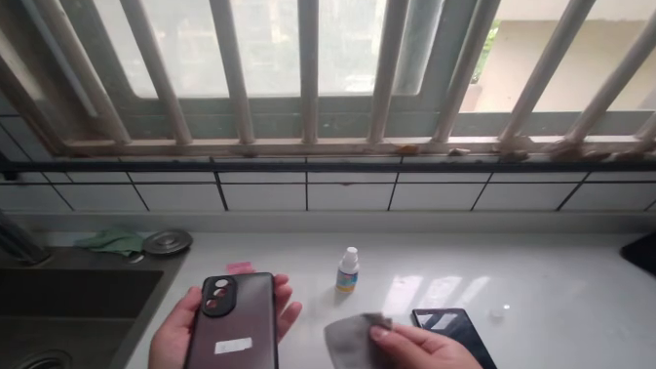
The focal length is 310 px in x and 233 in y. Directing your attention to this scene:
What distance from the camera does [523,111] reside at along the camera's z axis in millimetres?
500

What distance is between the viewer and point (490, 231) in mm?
590

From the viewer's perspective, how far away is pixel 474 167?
0.54m

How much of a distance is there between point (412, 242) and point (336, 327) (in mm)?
325

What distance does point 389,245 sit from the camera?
552mm

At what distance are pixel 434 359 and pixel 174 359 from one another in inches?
8.33

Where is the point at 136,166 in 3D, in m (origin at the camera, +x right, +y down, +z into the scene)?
(-0.322, -0.040, 0.513)

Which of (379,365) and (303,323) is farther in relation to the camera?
(303,323)

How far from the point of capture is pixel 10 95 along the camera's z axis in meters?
0.43

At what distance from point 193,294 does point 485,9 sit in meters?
0.52

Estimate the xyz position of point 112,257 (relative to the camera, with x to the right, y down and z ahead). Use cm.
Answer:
(-38.4, 17.0, 50.6)

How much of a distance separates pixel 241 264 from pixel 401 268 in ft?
0.88

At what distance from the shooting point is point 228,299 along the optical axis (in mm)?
275

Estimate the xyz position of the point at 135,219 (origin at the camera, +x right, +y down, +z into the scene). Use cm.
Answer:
(-37.3, 8.8, 57.0)

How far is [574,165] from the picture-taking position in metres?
0.54

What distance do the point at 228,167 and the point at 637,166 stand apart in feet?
2.11

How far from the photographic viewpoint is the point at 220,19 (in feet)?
1.35

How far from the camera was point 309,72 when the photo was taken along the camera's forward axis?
1.462ft

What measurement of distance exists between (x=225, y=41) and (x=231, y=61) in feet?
0.09
